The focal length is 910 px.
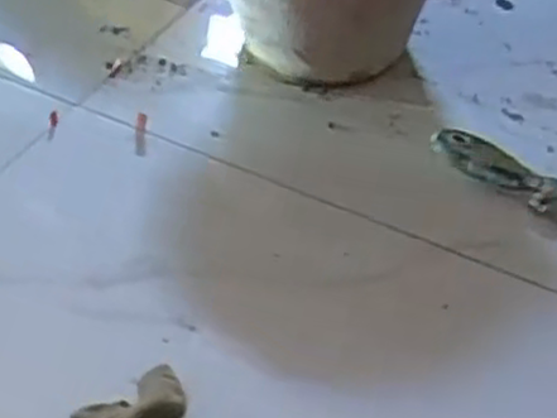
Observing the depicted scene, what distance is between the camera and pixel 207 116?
78.9 centimetres

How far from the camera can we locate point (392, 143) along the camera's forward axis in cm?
75.2

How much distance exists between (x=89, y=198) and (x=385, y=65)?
29.1 cm

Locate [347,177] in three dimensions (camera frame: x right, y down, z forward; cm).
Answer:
(5.6, -2.6, 73.2)

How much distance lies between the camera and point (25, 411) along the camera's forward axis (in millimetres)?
595

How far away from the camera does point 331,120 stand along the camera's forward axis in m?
0.786

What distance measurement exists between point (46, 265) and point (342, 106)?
292mm

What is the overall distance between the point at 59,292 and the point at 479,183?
12.94 inches

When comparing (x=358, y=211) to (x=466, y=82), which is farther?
(x=466, y=82)

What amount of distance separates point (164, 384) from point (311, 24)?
1.097 feet

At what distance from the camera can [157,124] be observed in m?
0.782

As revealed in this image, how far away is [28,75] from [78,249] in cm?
21.0

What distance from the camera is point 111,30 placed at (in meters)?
0.898

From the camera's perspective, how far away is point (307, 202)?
723 mm

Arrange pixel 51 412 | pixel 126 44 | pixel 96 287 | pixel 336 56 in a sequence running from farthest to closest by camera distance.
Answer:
pixel 126 44 > pixel 336 56 > pixel 96 287 > pixel 51 412

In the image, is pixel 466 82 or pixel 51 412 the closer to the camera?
pixel 51 412

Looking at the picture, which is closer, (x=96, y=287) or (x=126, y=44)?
(x=96, y=287)

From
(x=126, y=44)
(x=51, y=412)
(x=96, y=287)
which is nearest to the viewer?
(x=51, y=412)

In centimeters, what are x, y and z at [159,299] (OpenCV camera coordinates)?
(-8.3, 6.3, 64.5)

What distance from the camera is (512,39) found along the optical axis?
0.891 meters

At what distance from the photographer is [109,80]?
825mm

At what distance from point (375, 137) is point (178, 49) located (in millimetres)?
216

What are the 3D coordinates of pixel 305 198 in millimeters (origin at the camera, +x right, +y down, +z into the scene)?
(21, -8, 725)
